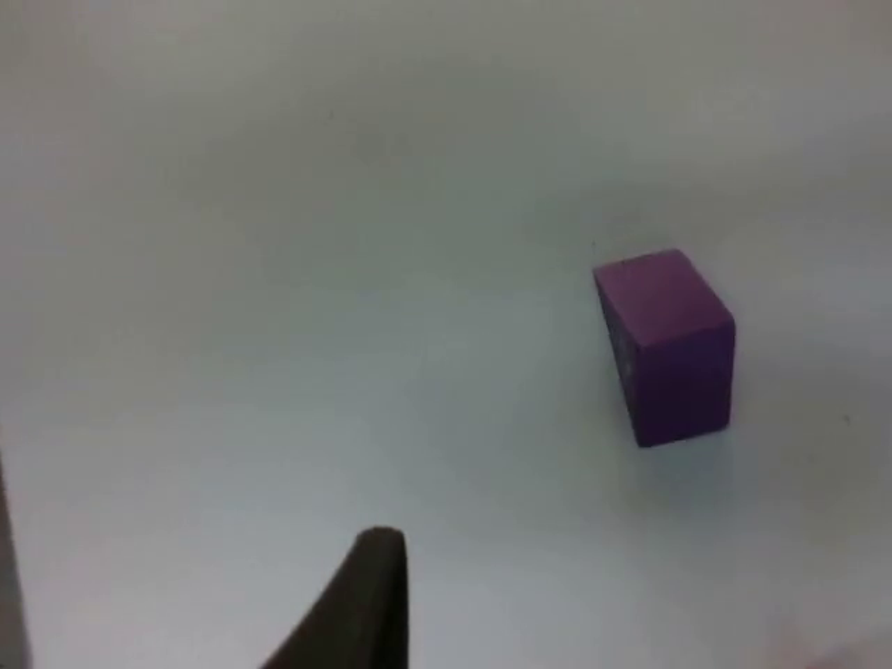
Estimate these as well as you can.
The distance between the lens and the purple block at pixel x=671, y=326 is 23.5 centimetres.
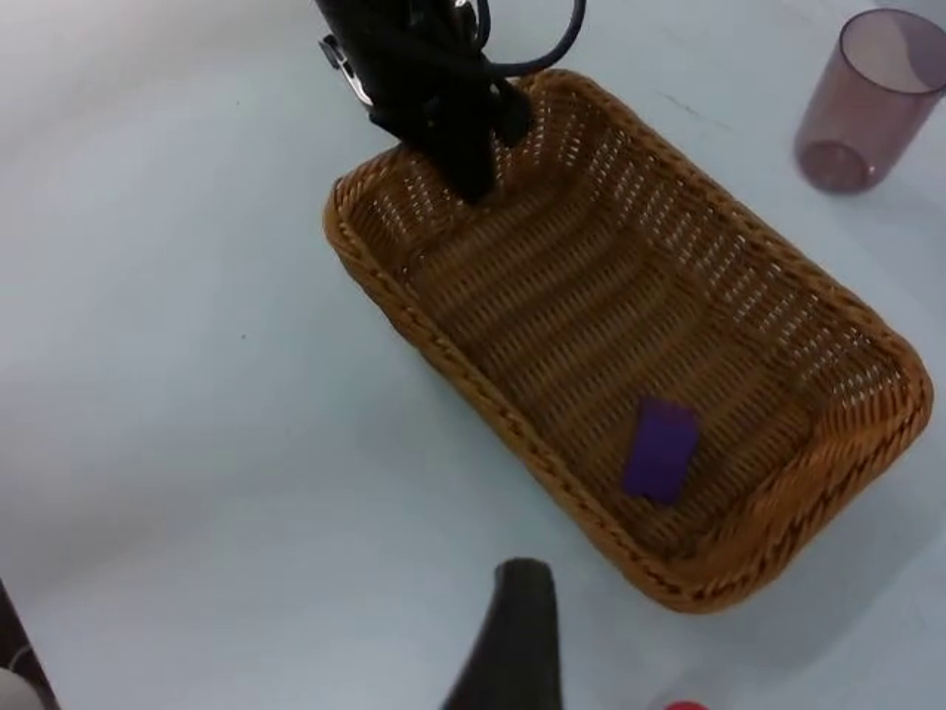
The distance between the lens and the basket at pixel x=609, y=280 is 54.5 centimetres.
